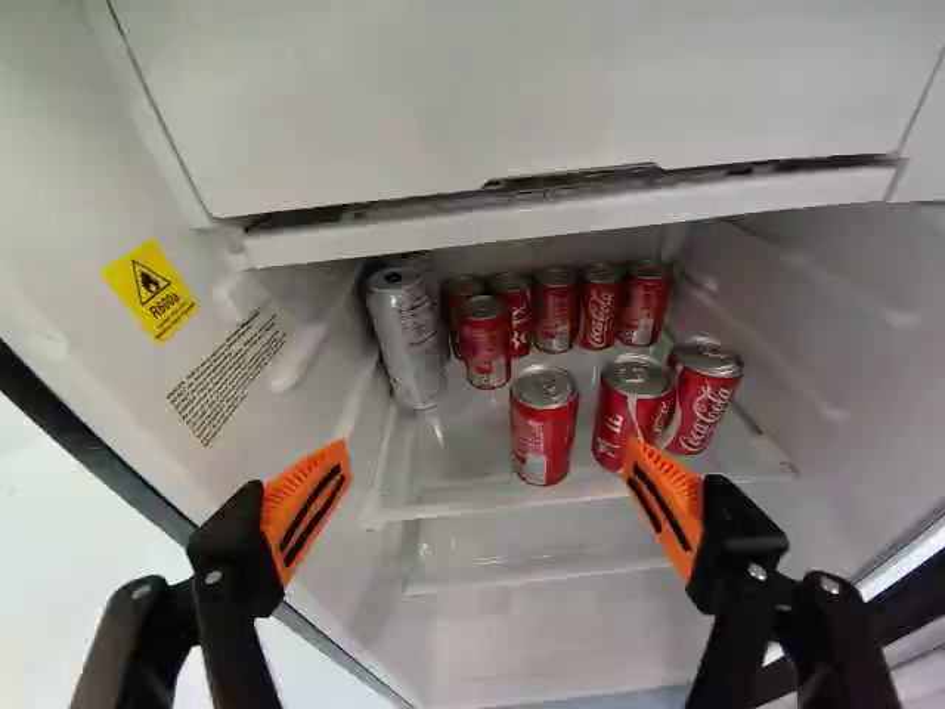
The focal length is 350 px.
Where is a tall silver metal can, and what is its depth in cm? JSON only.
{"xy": [412, 341], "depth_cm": 36.2}
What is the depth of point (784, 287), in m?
0.304
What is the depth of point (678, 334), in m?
0.468
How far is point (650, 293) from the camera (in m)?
0.437
